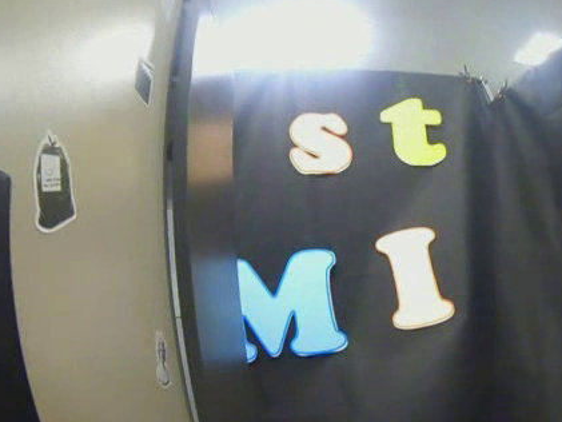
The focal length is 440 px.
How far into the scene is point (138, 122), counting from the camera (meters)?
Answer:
0.379 meters
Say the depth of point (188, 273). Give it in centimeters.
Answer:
42.5 centimeters
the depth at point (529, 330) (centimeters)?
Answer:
89.9 centimeters
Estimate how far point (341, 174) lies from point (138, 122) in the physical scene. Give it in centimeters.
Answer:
97.7 centimeters
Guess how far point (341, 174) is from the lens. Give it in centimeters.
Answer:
130.3 centimeters
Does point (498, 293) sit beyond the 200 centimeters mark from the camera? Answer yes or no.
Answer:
no
